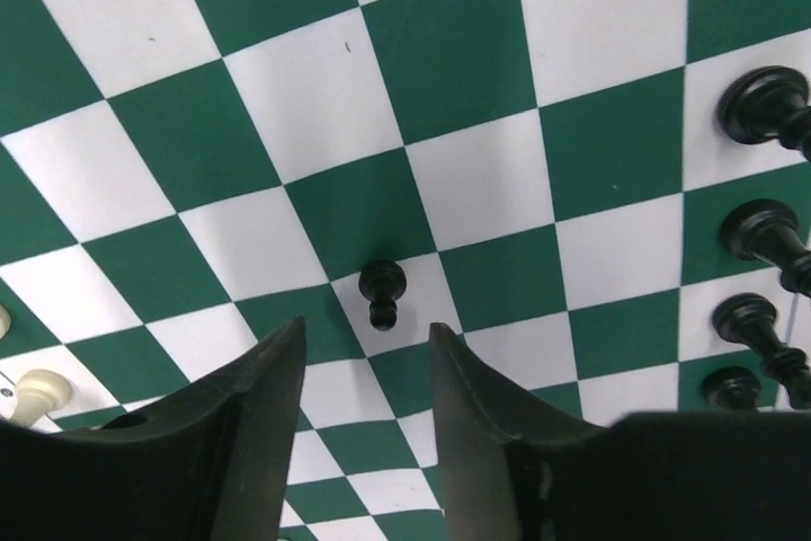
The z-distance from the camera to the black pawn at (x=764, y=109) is twelve centimetres.
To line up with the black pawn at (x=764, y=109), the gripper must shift right.
